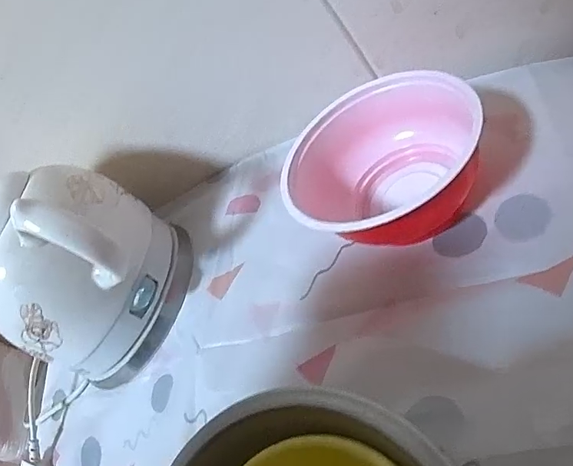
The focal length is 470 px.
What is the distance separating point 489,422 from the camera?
173mm

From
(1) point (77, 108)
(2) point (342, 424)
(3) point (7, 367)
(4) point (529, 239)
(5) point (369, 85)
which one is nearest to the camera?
(2) point (342, 424)

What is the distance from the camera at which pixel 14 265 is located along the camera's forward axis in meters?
0.29

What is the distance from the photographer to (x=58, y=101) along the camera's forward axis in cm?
36.1

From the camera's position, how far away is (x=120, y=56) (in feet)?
1.10

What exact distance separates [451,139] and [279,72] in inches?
5.65

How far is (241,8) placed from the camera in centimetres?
30.5

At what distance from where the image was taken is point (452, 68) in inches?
12.59

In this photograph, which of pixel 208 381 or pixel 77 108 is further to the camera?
pixel 77 108

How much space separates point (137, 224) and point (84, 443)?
0.18 meters

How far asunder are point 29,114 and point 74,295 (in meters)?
0.18

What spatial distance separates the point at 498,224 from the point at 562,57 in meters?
0.16

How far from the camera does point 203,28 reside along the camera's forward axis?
318mm

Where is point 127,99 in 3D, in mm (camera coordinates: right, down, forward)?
(-131, -114, 364)

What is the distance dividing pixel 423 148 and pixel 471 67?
0.289 feet

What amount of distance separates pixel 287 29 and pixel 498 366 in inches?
10.21

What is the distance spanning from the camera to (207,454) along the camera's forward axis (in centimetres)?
20.0

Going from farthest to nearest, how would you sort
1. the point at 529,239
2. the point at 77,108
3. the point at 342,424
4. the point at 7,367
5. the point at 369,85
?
the point at 7,367 > the point at 77,108 > the point at 369,85 > the point at 529,239 > the point at 342,424

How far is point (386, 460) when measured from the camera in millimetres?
156

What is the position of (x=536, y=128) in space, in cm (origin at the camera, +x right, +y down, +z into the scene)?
(14.3, -7.1, 25.4)

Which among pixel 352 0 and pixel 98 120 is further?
pixel 98 120

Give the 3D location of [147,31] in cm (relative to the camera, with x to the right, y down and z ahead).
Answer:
(-10.7, -15.1, 31.8)
